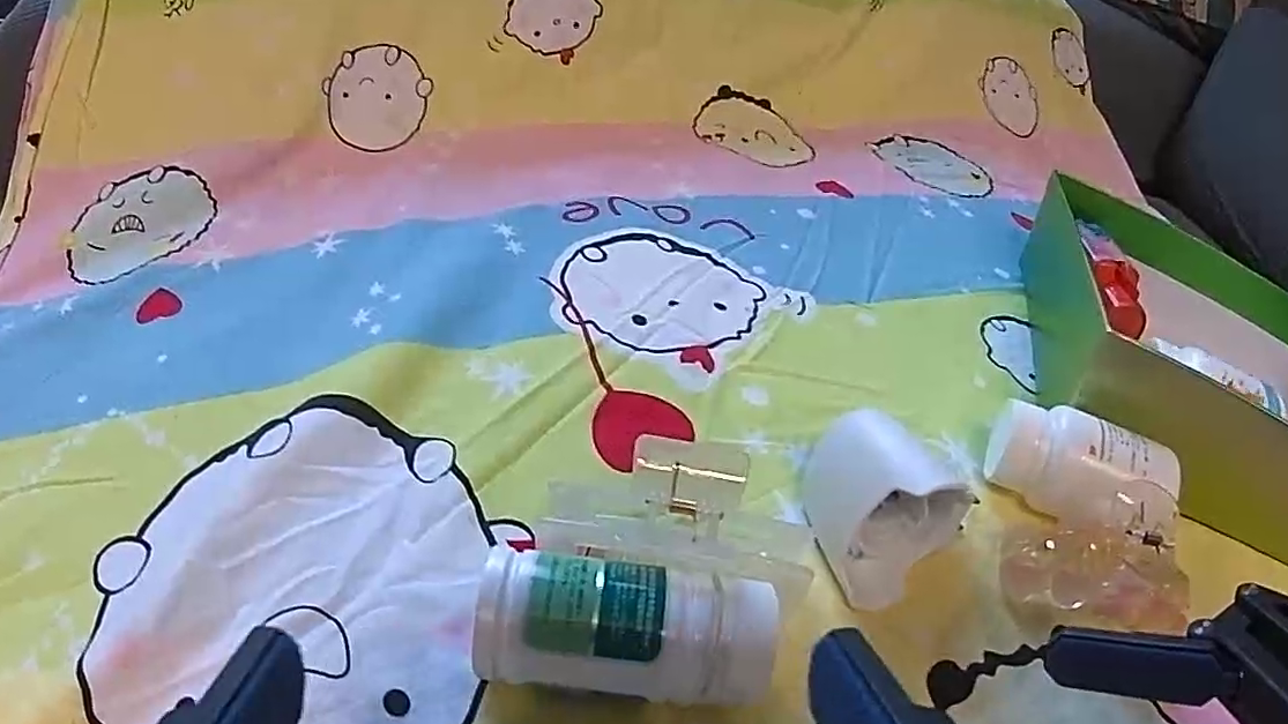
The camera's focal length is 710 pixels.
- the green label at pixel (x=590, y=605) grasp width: 4 cm
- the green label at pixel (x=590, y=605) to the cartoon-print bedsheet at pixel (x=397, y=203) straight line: 30 cm
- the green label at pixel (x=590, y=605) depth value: 18 cm
